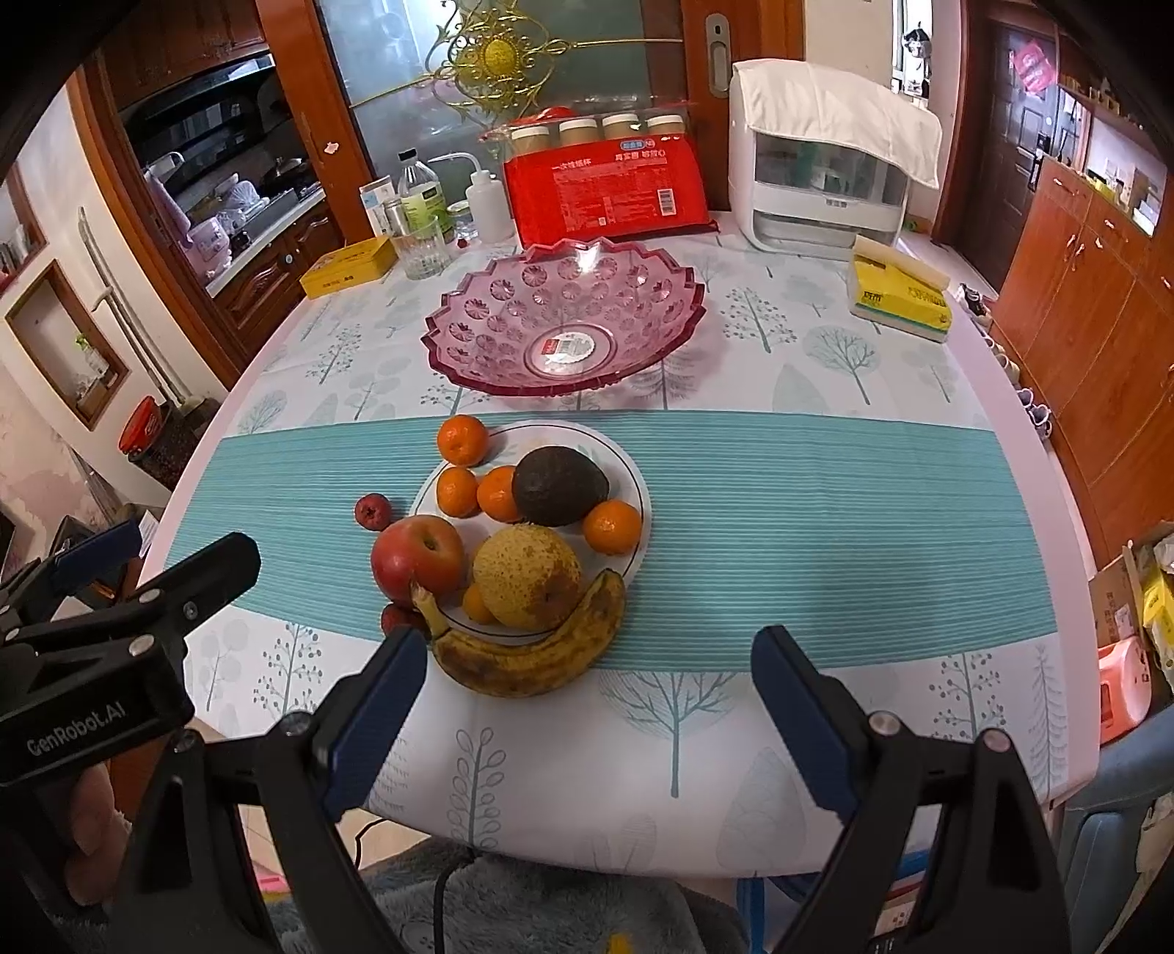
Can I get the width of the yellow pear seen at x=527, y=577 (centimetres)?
Best guess: 7.0 cm.
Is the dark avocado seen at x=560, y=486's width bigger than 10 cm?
no
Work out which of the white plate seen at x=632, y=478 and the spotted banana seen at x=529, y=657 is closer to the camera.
The spotted banana is closer to the camera.
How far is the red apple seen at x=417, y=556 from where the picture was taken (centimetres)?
Somewhere near 28.2 cm.
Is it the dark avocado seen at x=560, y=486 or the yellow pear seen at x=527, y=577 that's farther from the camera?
It's the dark avocado.
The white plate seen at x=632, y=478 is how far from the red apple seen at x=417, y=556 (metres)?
It's about 0.178 m.
